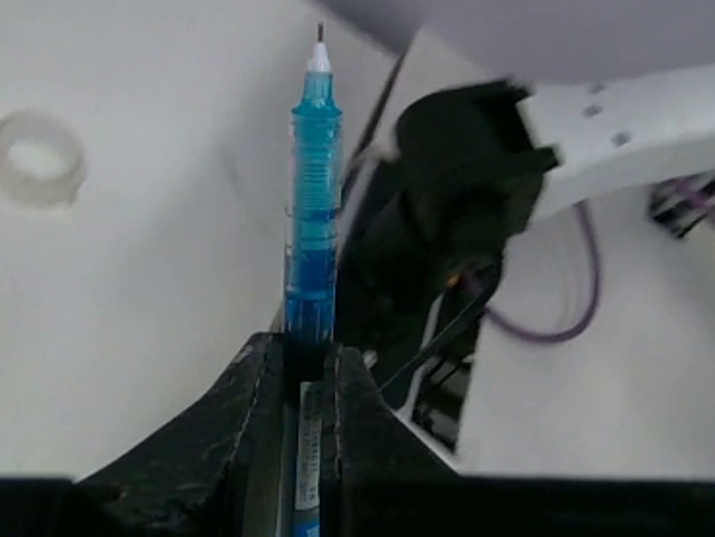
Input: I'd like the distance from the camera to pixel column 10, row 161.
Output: About 42.0 cm from the camera.
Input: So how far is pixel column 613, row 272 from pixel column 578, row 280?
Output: Just about 4.8 cm.
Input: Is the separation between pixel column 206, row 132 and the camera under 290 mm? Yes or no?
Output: no
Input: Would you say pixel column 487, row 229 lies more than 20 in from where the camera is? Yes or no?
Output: no
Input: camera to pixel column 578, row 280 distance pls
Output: Depth: 63.2 cm.
